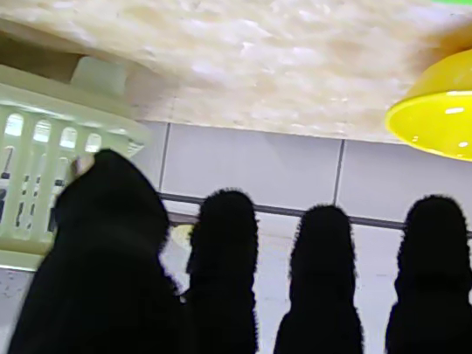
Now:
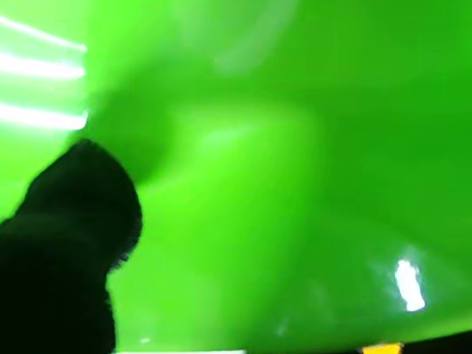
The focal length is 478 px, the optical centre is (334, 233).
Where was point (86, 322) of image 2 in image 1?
on the gripper
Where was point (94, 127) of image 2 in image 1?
out of view
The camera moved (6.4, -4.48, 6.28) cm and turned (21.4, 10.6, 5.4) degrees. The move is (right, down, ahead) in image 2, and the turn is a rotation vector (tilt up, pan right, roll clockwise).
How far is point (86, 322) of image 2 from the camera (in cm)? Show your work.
Same point in image 1: it moves with the camera, so can't triangulate
Depth by eye ~ 6.4 cm
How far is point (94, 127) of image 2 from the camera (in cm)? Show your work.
Same point in image 1: out of view, so can't triangulate
Depth by eye ~ 11.2 cm
